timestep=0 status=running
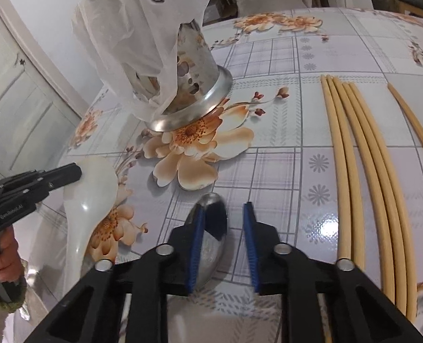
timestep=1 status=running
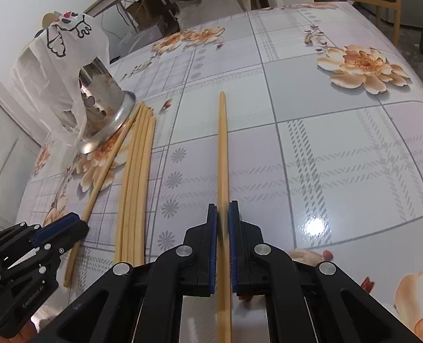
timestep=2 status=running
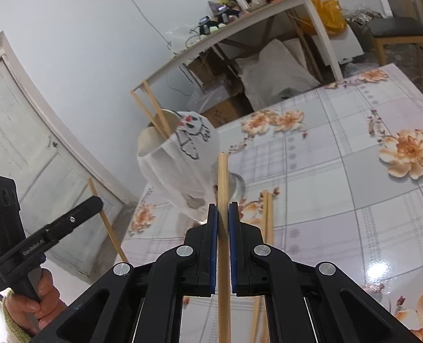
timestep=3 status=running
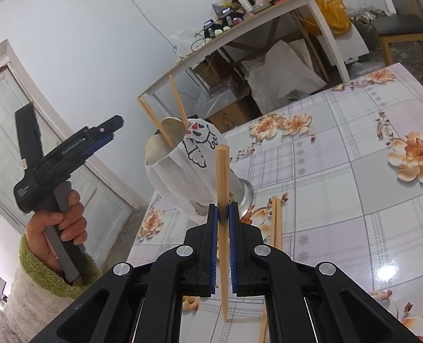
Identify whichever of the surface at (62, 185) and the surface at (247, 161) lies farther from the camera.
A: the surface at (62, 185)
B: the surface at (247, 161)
B: the surface at (247, 161)
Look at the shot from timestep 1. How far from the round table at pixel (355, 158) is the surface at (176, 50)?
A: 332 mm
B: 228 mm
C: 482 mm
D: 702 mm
A: 332 mm
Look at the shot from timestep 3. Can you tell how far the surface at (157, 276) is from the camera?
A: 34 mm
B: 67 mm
B: 67 mm
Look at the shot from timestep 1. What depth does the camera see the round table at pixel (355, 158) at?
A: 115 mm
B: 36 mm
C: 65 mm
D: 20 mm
A: 115 mm
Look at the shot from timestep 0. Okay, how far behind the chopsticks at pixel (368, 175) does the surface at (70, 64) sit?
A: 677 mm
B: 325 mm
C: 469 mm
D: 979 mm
D: 979 mm
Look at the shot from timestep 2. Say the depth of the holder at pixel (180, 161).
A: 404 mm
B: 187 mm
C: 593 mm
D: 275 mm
D: 275 mm
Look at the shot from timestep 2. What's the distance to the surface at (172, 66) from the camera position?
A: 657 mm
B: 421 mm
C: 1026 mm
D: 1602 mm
C: 1026 mm
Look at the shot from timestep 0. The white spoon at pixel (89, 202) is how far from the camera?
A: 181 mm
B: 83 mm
A: 181 mm
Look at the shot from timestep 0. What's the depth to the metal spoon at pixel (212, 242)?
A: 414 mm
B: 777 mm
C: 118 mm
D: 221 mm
C: 118 mm
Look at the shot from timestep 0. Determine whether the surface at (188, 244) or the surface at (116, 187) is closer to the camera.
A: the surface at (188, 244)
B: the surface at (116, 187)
A: the surface at (188, 244)
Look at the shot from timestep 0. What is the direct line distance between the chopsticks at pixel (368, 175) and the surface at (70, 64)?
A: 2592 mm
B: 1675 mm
B: 1675 mm
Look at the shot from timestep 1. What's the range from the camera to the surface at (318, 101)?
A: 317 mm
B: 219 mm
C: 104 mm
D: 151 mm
D: 151 mm
